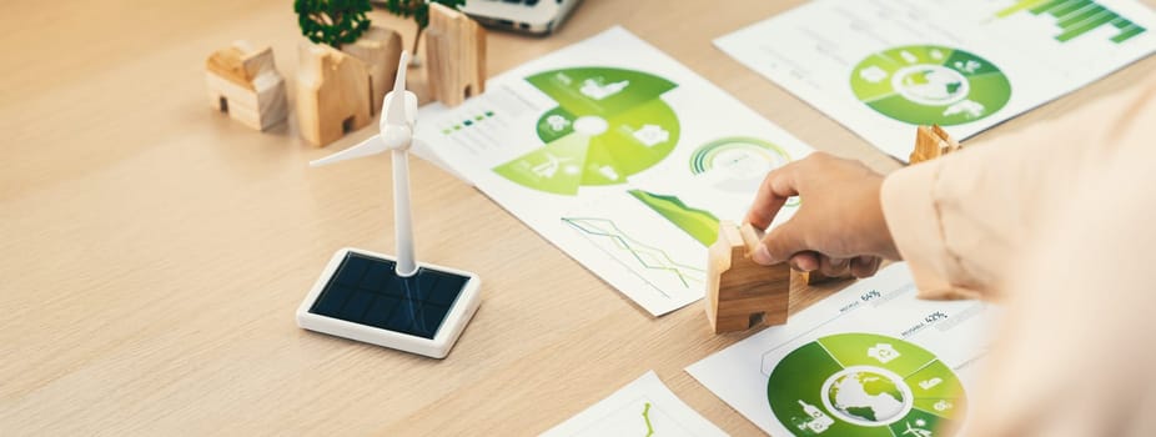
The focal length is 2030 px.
Prompt: What distance is the wooden block at (743, 282) from the camera at? Give it in metres. Format: JSON
Response: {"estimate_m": 1.12}

Prompt: Say which is more distant from the camera: the surface at (9, 61) or the surface at (923, 247). Format: JSON
Response: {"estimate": "surface at (9, 61)"}

Prompt: Estimate depth: the printed chart paper at (614, 159). Give it in metres. Format: JSON
Response: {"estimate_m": 1.27}

Prompt: Let me know the depth of the white wind turbine model. Give it in metres. Format: JSON
Response: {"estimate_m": 1.15}

Prompt: What's the camera's distance to the surface at (499, 134)? Give it in metres. Format: JSON
Response: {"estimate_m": 1.29}

